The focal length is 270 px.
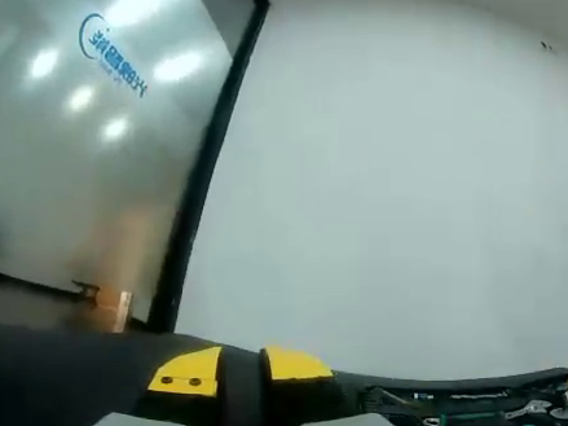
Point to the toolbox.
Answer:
(479, 416)

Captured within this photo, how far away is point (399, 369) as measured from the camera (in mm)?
537

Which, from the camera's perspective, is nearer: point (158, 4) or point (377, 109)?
point (158, 4)

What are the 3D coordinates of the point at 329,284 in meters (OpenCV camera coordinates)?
(0.113, 0.172, 0.649)

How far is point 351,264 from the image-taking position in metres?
0.66

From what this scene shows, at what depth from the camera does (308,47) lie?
0.97 meters

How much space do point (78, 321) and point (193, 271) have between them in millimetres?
367

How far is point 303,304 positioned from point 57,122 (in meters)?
0.66

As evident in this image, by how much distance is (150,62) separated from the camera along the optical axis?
0.55 m

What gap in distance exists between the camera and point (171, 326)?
0.67 m

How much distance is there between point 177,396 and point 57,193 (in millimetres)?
479

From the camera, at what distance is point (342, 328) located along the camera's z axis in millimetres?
606

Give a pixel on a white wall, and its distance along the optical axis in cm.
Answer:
(413, 176), 69.8 cm

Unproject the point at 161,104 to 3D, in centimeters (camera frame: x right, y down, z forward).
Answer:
(-30.7, -28.5, 61.4)

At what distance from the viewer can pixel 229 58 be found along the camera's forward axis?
932 millimetres

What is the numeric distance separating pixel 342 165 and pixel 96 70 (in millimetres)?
656

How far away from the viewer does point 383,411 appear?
213 mm

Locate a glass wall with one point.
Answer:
(51,124)

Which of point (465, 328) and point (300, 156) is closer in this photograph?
point (465, 328)

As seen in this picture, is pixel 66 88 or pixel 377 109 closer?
pixel 66 88
